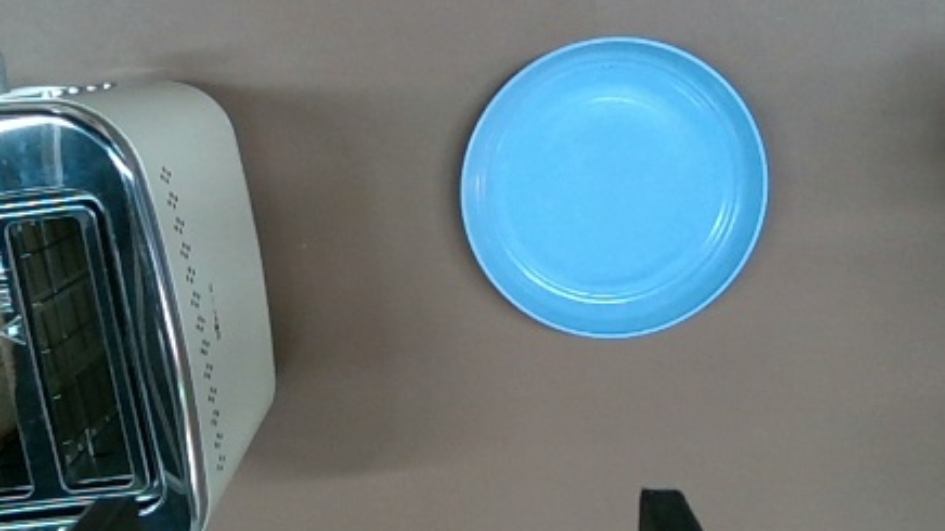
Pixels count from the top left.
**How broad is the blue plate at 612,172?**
19.8cm

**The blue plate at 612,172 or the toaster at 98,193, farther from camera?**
the blue plate

